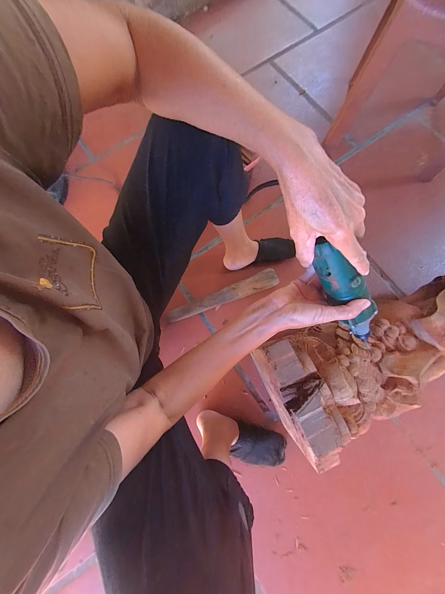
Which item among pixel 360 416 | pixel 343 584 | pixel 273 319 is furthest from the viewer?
pixel 343 584

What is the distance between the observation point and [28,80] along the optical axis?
15.4cm

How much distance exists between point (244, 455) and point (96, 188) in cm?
93.8

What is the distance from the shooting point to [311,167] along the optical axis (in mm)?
212

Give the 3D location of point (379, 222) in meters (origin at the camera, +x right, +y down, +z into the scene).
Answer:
(0.518, -0.247, 0.740)

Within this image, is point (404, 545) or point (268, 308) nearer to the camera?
point (268, 308)

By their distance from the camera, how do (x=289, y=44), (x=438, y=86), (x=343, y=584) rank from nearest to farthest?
(x=343, y=584)
(x=438, y=86)
(x=289, y=44)

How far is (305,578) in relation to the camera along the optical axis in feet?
1.699

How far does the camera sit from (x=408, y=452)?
0.582 metres

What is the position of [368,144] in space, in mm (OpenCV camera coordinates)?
(523, -546, 802)

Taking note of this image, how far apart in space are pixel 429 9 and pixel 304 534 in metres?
1.176

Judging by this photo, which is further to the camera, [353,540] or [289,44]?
[289,44]

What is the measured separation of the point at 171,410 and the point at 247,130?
1.139 feet

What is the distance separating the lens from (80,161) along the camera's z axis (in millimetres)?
783

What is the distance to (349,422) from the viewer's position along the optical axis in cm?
35.5

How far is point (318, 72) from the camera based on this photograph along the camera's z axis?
0.885m

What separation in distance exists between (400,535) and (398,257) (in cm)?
73.2

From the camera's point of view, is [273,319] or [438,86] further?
[438,86]

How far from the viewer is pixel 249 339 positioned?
1.038 feet

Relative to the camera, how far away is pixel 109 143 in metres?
0.868

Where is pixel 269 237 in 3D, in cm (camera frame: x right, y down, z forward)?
(15.0, -18.8, 71.0)

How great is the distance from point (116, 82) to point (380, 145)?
3.105 ft

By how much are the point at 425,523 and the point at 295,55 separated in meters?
1.565
